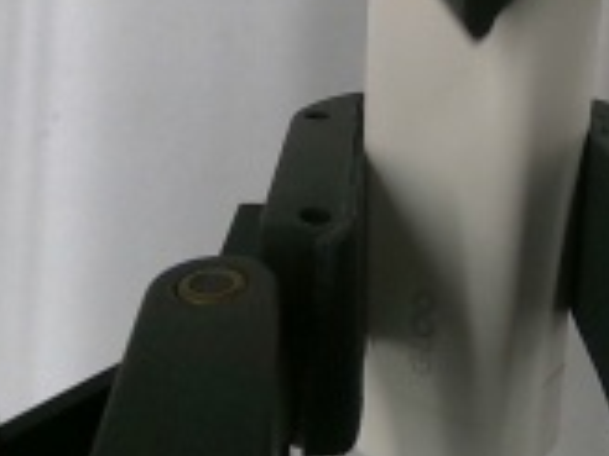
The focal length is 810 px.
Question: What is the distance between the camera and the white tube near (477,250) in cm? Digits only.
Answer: 7.3

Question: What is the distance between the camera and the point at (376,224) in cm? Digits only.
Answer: 8.0

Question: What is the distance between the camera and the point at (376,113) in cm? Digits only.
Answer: 7.5

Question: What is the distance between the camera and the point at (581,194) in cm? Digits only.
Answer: 7.8

